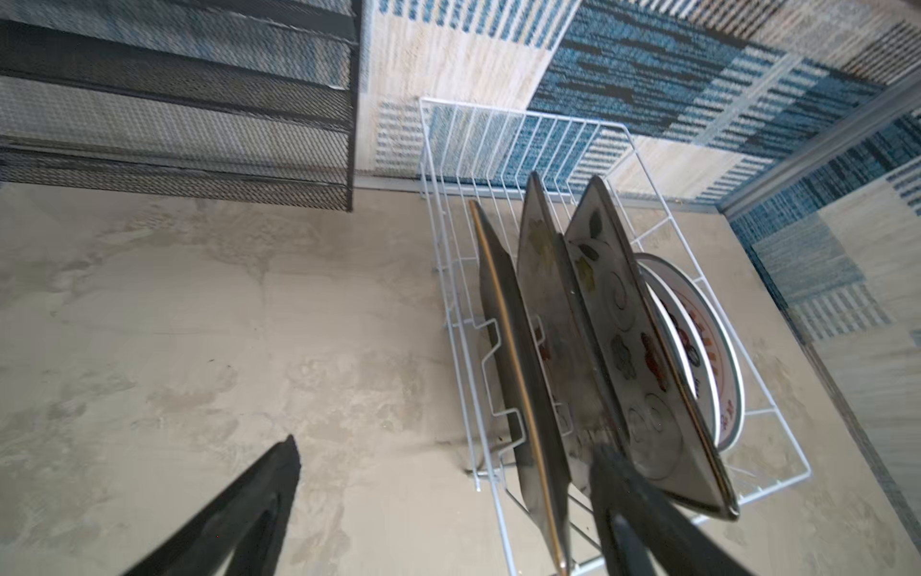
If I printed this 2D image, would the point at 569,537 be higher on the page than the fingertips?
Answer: no
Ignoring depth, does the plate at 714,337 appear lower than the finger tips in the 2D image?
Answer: no
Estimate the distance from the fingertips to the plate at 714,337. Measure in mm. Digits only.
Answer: 286
